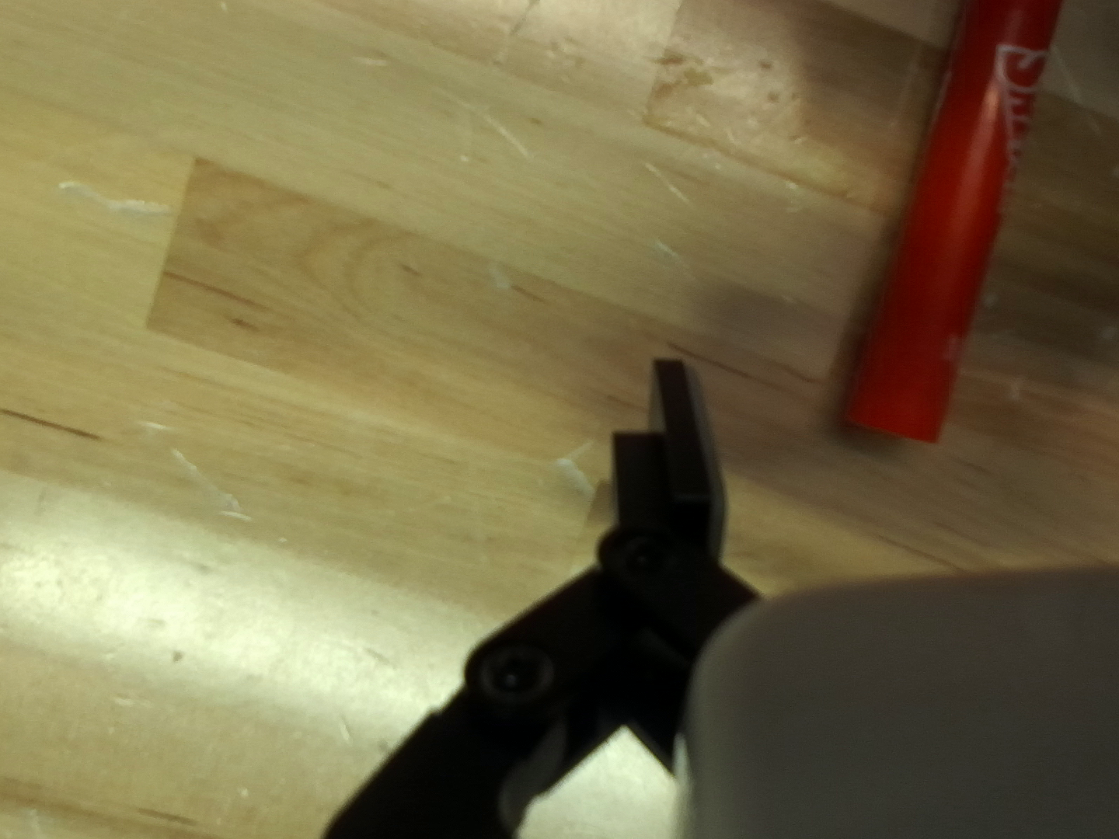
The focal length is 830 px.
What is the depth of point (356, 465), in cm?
16.9
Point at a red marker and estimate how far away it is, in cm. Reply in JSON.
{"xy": [949, 249], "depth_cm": 16.1}
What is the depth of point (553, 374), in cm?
16.9
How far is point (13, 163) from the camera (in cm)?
15.8
